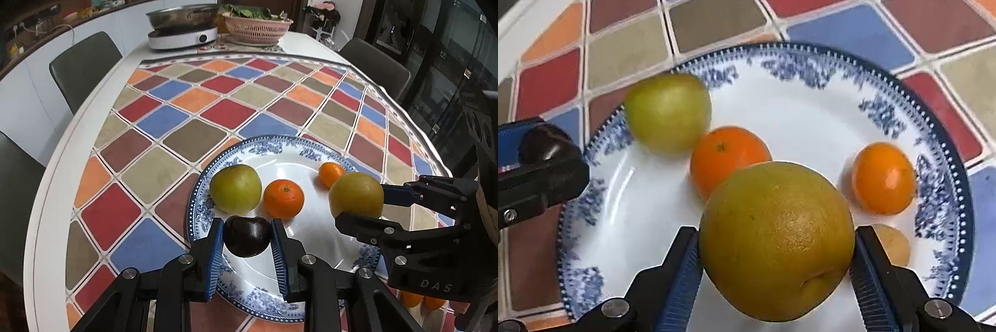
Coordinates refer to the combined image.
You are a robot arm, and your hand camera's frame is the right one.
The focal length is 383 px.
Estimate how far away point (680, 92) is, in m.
0.186
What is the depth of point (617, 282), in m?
0.173
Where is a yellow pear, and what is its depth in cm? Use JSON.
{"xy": [777, 239], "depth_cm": 9.5}
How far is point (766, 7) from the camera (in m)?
0.283
